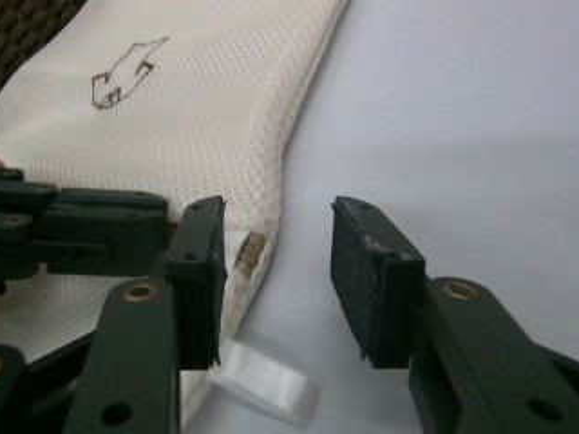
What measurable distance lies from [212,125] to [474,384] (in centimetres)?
15.6

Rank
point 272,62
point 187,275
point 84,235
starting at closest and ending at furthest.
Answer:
1. point 187,275
2. point 84,235
3. point 272,62

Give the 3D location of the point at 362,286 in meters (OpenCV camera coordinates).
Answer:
(0.014, 0.014, 0.079)

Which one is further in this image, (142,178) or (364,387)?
(142,178)

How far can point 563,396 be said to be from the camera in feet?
0.167

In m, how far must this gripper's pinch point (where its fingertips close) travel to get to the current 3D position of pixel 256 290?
0.018

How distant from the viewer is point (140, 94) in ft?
0.732

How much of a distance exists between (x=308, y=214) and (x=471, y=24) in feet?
0.337

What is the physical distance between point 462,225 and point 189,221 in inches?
3.03

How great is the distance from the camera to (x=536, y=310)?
0.098 meters

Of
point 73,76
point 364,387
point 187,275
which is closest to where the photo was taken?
point 187,275

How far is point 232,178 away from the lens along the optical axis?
0.506 ft

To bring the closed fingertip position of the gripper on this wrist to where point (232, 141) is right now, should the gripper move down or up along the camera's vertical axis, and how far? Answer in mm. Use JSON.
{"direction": "up", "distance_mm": 39}

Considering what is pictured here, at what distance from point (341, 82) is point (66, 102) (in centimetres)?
20.0

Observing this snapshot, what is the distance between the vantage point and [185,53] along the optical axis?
0.736 ft

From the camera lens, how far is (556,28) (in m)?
0.142

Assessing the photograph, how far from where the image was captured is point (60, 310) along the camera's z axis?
15.4 centimetres

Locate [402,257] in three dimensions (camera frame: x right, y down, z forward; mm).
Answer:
(20, 7, 73)

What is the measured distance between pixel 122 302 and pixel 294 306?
6.6 centimetres

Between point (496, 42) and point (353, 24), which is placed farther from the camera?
point (353, 24)

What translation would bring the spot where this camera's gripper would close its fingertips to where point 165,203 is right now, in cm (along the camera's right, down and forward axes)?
(-4.3, -1.1, 2.3)

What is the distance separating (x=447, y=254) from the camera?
0.113 m

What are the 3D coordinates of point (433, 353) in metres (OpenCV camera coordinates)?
(0.024, 0.023, 0.069)

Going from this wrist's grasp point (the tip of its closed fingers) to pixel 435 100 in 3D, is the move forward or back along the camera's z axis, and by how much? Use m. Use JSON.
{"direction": "forward", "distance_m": 0.032}

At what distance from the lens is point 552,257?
0.337ft

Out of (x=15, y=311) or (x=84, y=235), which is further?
(x=15, y=311)

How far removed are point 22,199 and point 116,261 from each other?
0.046 metres
